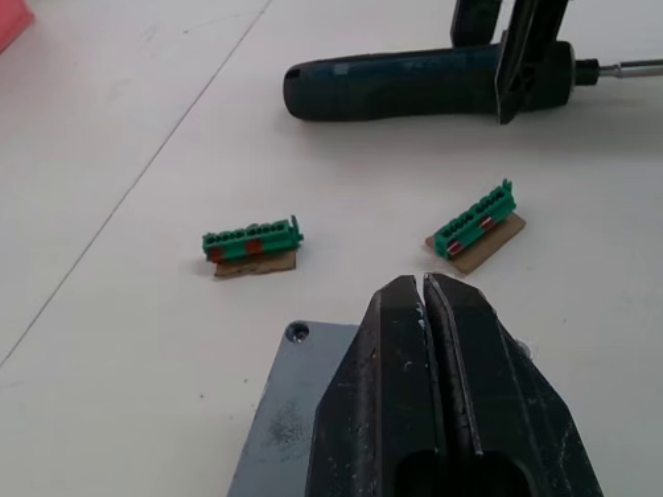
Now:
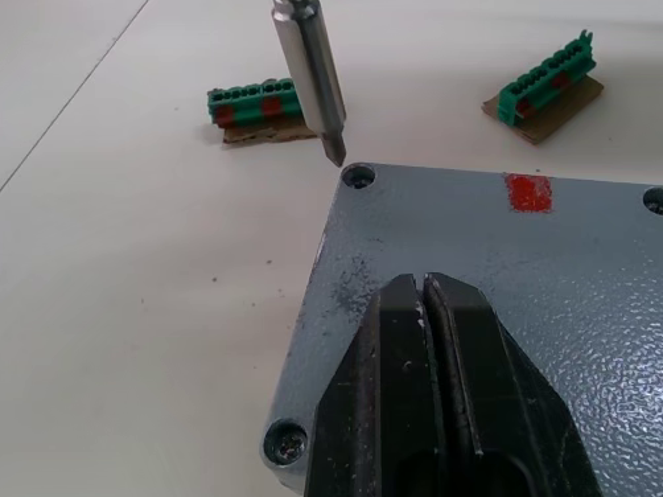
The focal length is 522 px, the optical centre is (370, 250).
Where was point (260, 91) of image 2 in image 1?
[245, 235]
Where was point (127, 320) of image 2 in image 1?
[129, 430]
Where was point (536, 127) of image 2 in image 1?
[467, 261]
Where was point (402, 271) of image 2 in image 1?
hidden
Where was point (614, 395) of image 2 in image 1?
out of view
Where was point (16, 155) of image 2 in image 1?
[48, 285]
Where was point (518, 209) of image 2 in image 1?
hidden
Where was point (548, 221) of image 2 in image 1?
hidden
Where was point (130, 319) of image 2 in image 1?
[132, 429]
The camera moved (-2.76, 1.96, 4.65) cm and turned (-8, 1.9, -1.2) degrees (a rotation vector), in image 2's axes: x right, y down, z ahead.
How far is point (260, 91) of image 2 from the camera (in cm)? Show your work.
Match in image 1: (245, 235)
Lens distortion: small
Without the rotation = (245, 235) rotated by (8, -1.9, 1.2) degrees = (226, 158)
Disparity in y = 158 - 91 = 67 px
Pixels from centre = 158 - 250 = -92 px
Depth = (focal length * move down - pixels from centre * move ahead) / disparity = (522 * 1.96 - (-92) * 4.65) / 67 = (1023.12 - (-427.8)) / 67 = 1450.92 / 67 = 21.7 cm
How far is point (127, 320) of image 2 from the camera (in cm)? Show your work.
Match in image 1: (129, 430)
Lens distortion: small
Without the rotation = (129, 430) rotated by (8, -1.9, 1.2) degrees = (114, 349)
Disparity in y = 349 - 320 = 29 px
Pixels from centre = 349 - 250 = 99 px
Depth = (focal length * move down - pixels from centre * move ahead) / disparity = (522 * 1.96 - 99 * 4.65) / 29 = (1023.12 - 460.35) / 29 = 562.77 / 29 = 19.4 cm
